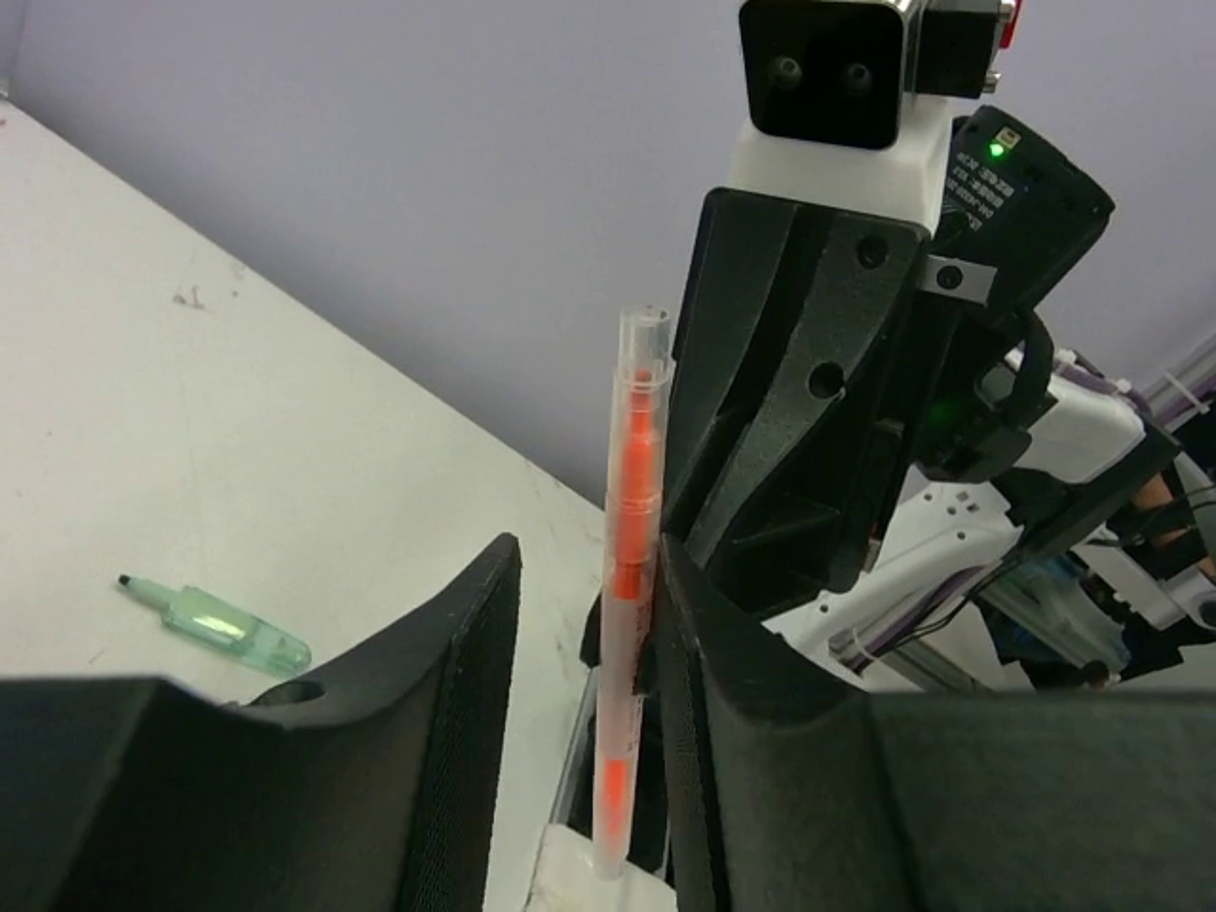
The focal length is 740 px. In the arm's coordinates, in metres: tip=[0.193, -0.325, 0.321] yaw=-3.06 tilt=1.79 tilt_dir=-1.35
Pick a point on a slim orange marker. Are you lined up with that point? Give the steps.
Slim orange marker: pixel (643, 365)
Going straight down, the gripper lands at: (578, 583)
Error right in the picture ~ -0.017 m (as if seen from straight overhead; perspective puts the point's pixel right of the landing spot)
Error up in the picture ~ -0.003 m
Picture right, in the arm's axes = (cos(yaw), sin(yaw)) = (cos(-3.06), sin(-3.06)) = (-0.997, -0.082)
Picture up, in the arm's axes = (-sin(yaw), cos(yaw)) = (0.082, -0.997)
Move = error right * picture right + error up * picture up = -0.017 * (-0.997, -0.082) + (-0.003) * (0.082, -0.997) = (0.017, 0.004) m
Target = tip + move = (0.193, -0.325) + (0.017, 0.004) = (0.210, -0.321) m
Length of the move = sqrt(0.017**2 + 0.004**2) = 0.017 m
Lined up (within 0.02 m)? 0.017 < 0.02, so yes
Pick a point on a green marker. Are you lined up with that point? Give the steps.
Green marker: pixel (192, 612)
Going straight down, the gripper lands at: (578, 583)
Error right in the picture ~ -0.083 m
Error up in the picture ~ 0.198 m (as if seen from straight overhead; perspective puts the point's pixel below the landing spot)
Picture right, in the arm's axes = (cos(yaw), sin(yaw)) = (cos(-3.06), sin(-3.06)) = (-0.997, -0.082)
Picture up, in the arm's axes = (-sin(yaw), cos(yaw)) = (0.082, -0.997)
Move = error right * picture right + error up * picture up = -0.083 * (-0.997, -0.082) + 0.198 * (0.082, -0.997) = (0.099, -0.191) m
Target = tip + move = (0.193, -0.325) + (0.099, -0.191) = (0.292, -0.516) m
Length of the move = sqrt(0.099**2 + (-0.191)**2) = 0.215 m
Lined up (within 0.02 m)? 0.215 >= 0.02, so no
